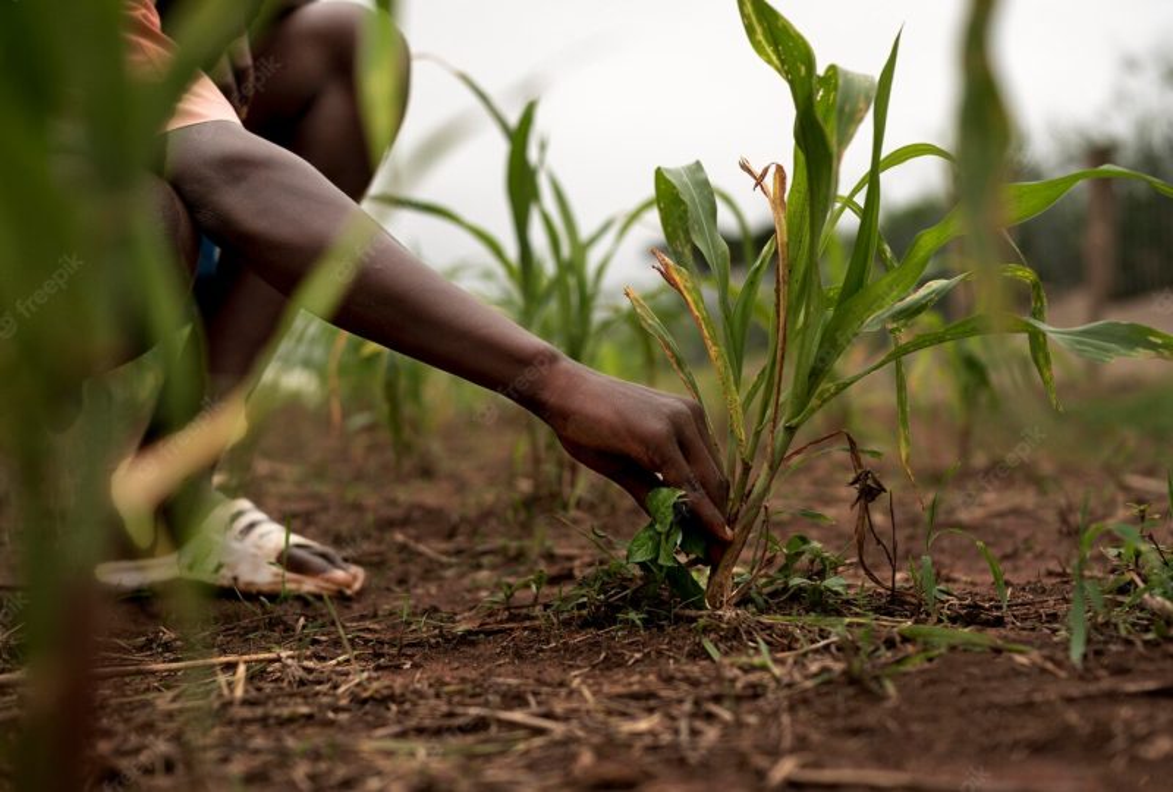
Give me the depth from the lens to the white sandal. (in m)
about 1.33 metres
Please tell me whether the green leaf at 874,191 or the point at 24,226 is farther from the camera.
the green leaf at 874,191
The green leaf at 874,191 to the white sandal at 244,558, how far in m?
about 0.64 metres
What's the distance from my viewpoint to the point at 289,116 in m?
about 1.47 metres
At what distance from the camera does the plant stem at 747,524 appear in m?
about 1.04 metres
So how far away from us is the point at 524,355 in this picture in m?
about 1.01 metres
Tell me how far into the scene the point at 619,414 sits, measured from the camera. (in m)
about 1.00 metres
